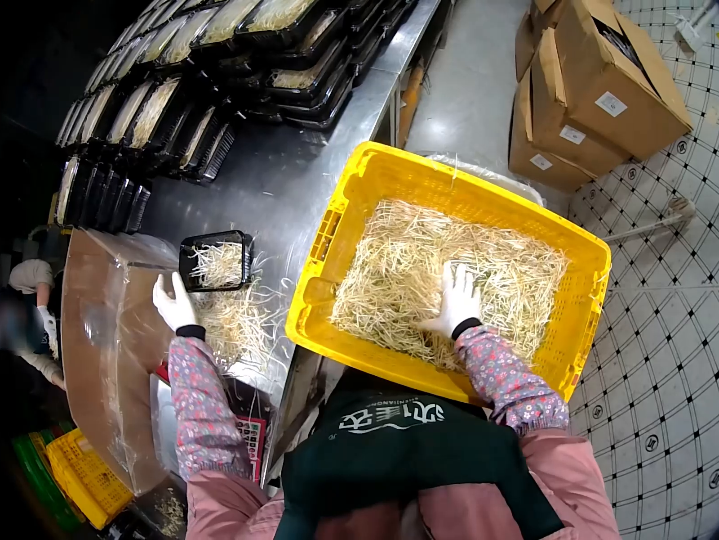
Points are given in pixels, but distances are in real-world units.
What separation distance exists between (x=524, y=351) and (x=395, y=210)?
488 mm

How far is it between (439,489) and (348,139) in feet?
2.10

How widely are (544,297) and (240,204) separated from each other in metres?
0.76

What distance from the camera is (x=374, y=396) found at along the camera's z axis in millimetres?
457

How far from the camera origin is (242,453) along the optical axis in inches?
13.33

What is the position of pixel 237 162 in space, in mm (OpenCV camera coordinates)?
(-314, -268, 612)

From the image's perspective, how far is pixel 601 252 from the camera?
1.404 ft

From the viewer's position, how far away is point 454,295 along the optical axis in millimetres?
528

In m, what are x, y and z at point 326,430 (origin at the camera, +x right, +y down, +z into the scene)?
(-0.045, 0.198, 0.301)

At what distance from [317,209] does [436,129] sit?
1.17m

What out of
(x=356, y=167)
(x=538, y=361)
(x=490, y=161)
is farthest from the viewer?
(x=490, y=161)

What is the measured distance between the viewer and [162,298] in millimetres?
428

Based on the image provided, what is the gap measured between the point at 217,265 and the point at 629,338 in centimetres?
132.7

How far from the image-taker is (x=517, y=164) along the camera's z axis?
4.096 feet

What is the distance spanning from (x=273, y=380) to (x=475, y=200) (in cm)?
57.3

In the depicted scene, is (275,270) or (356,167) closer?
(356,167)

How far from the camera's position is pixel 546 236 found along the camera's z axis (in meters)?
0.51

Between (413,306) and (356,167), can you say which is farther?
(413,306)

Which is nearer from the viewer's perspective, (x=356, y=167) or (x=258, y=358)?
(x=356, y=167)

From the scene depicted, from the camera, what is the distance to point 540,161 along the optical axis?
42.70 inches

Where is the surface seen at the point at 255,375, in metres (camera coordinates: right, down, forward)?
(-0.237, 0.234, 0.559)

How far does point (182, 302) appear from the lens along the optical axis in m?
0.43

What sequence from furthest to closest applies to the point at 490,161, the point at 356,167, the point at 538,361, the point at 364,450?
the point at 490,161 > the point at 538,361 > the point at 356,167 > the point at 364,450
